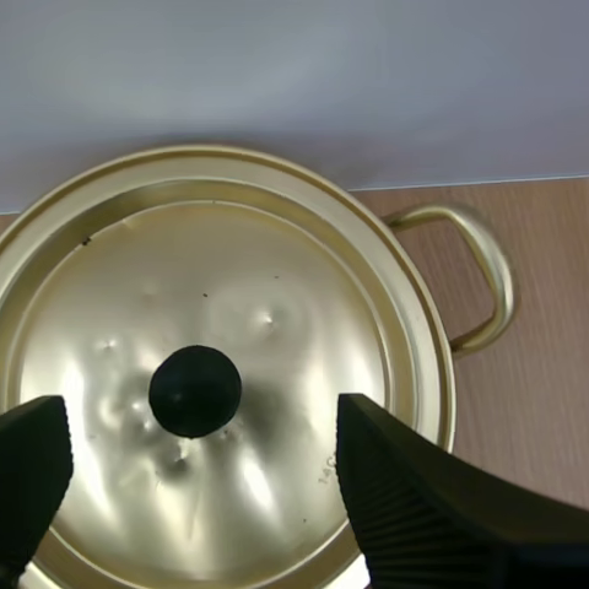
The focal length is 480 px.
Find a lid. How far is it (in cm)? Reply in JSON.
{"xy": [225, 250], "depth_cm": 16.9}
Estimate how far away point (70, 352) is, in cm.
16.3
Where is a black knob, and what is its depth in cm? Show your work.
Position in the image: (198, 385)
Edges: (161, 425), (228, 358)
Size in pixels = √((228 − 161)² + (425 − 358)²) = 95 px
Real size ≈ 3.1 cm
Distance from the camera = focal length × real size / size in pixels = 480 × 3.1 / 95 = 15.7 cm
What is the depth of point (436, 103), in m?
0.17
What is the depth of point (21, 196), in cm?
22.1
